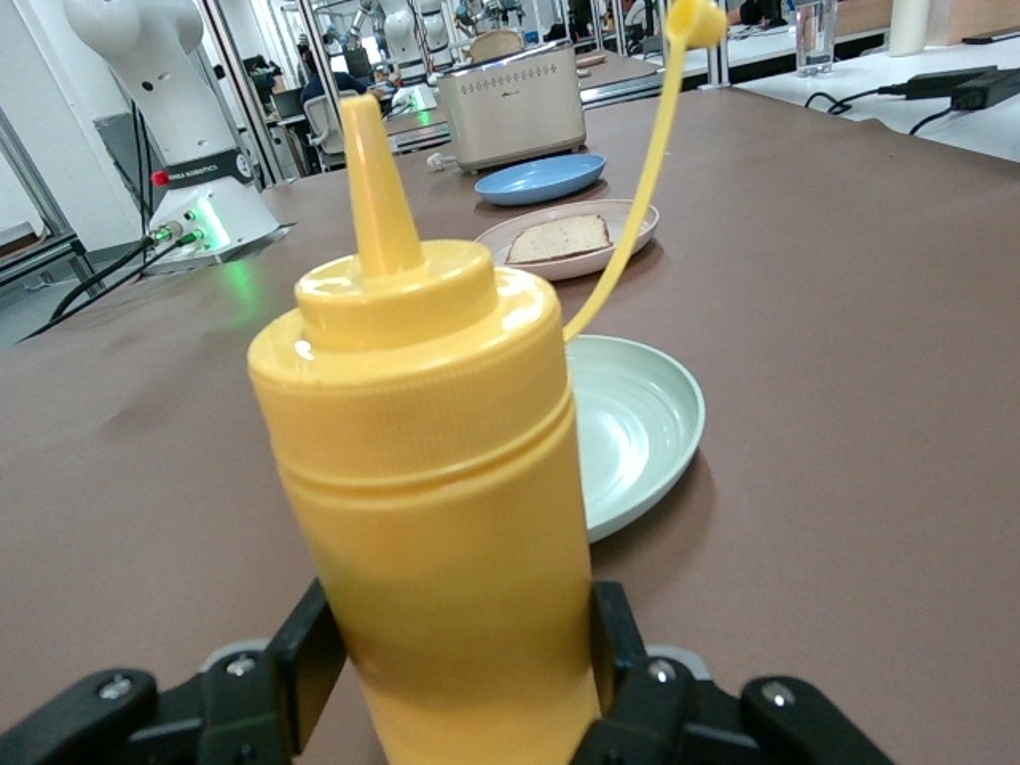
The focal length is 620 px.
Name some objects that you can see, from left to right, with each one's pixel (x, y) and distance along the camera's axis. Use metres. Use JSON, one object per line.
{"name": "beige toaster", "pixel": [526, 104], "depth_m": 1.106}
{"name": "blue plate", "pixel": [553, 177], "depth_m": 0.928}
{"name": "bread slice", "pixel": [576, 235], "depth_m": 0.645}
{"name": "light green plate", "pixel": [641, 413], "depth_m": 0.353}
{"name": "black power adapter", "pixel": [937, 85], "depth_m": 0.894}
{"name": "black power adapter", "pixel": [987, 90], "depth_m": 0.807}

